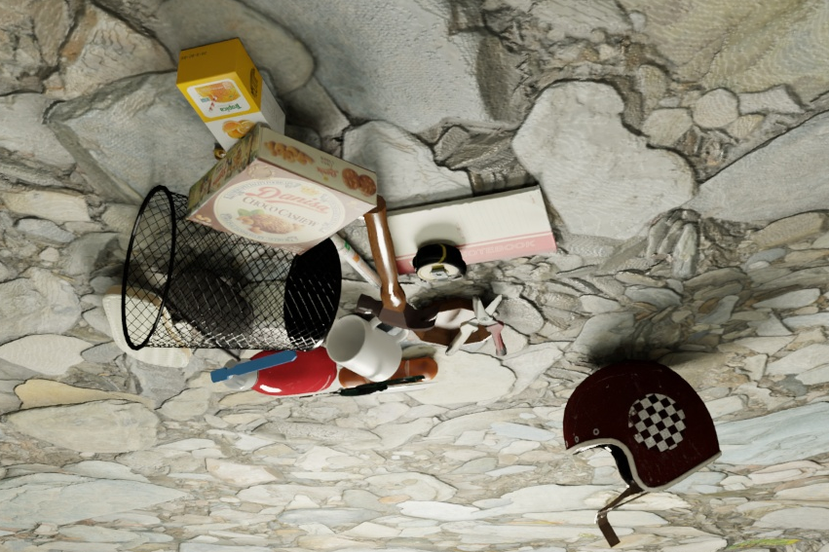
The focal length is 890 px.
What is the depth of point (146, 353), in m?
1.242
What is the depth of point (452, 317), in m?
1.280
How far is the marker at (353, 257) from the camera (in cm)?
114.5
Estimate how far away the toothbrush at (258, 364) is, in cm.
114.4
